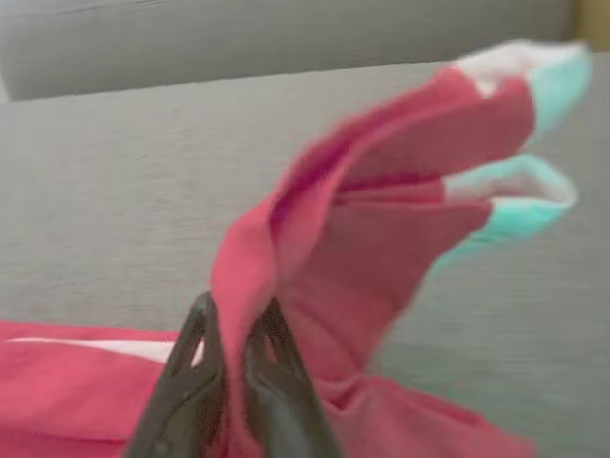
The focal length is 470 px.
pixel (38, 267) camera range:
9 inches
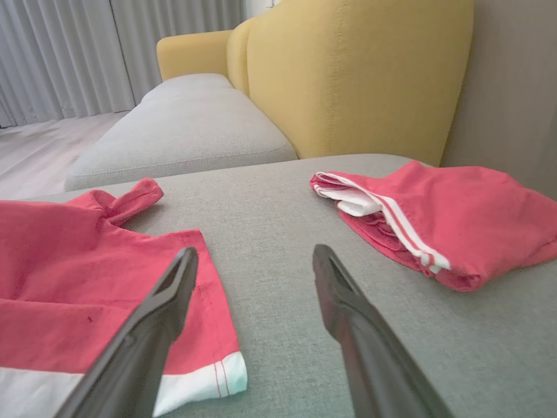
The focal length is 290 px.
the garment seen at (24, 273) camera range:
8 inches
